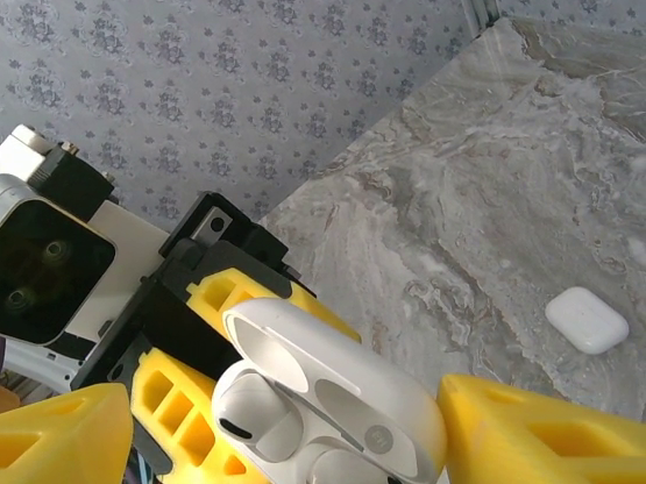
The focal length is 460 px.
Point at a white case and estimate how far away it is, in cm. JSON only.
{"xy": [359, 405], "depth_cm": 9.5}
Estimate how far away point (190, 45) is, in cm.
66.9
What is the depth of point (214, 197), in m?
0.187
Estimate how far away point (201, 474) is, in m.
0.121
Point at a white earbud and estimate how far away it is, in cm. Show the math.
Position in the image: (255, 414)
Endpoints: (226, 390), (296, 449)
Size in pixels = √((296 − 226)² + (449 − 390)²) = 92 px
Actual size ≈ 2.1 cm
Depth = focal length × actual size ÷ size in pixels = 460 × 2.1 ÷ 92 = 10.5 cm
